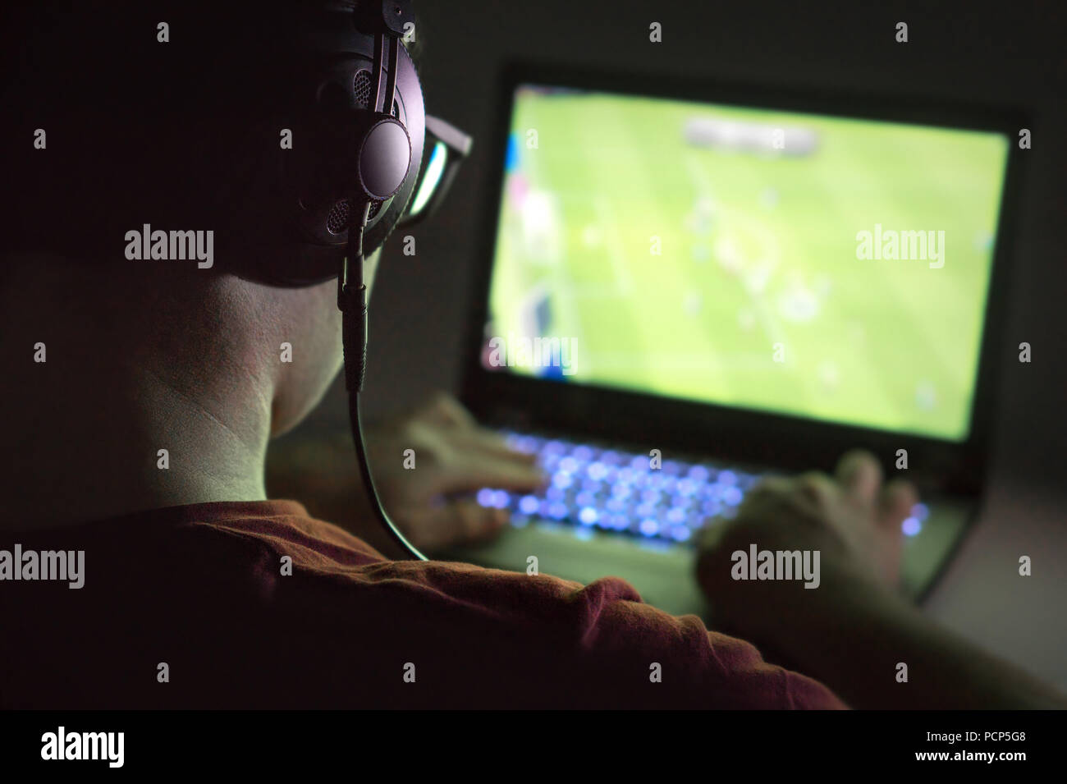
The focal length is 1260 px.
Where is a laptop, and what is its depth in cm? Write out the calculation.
Pixel: (733, 313)
Edges: (464, 389), (1006, 231)
Apparent span = √((1006 - 464)² + (389 - 231)²) = 565 px
Real span ≈ 36.8 cm
Distance = focal length · real span / apparent span = 1260 · 36.8 / 565 = 82.1 cm
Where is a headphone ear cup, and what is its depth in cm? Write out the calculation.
Pixel: (316, 184)
Edges: (256, 280), (404, 49)
Apparent span = √((404 - 256)² + (280 - 49)²) = 274 px
Real span ≈ 10.6 cm
Distance = focal length · real span / apparent span = 1260 · 10.6 / 274 = 48.7 cm
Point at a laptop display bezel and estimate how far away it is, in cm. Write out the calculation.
Pixel: (714, 417)
Edges: (475, 306), (1004, 314)
Apparent span = √((1004 - 475)² + (314 - 306)²) = 529 px
Real span ≈ 34.9 cm
Distance = focal length · real span / apparent span = 1260 · 34.9 / 529 = 83.1 cm
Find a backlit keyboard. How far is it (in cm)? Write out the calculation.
Pixel: (628, 492)
Edges: (480, 490), (925, 515)
Apparent span = √((925 - 480)² + (515 - 490)²) = 446 px
Real span ≈ 27.7 cm
Distance = focal length · real span / apparent span = 1260 · 27.7 / 446 = 78.3 cm
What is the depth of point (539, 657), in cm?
46.6
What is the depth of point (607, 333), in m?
0.843
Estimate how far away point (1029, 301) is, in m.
0.871
